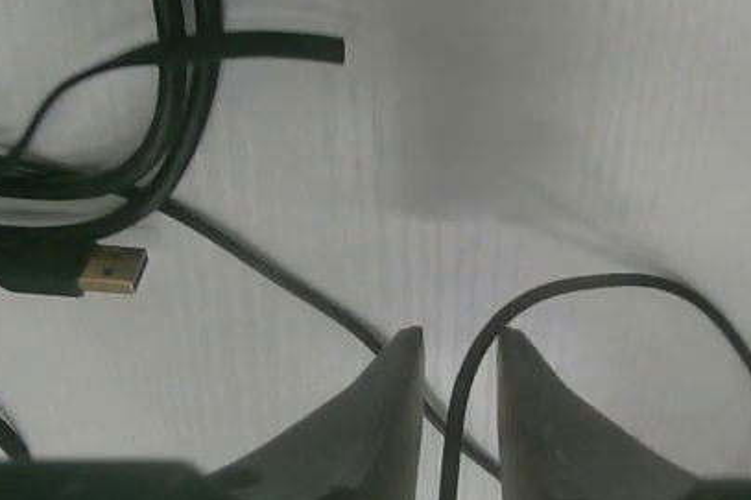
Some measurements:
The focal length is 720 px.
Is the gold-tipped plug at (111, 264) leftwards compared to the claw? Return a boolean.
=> true
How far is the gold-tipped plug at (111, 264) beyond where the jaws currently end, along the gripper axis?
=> 3 cm
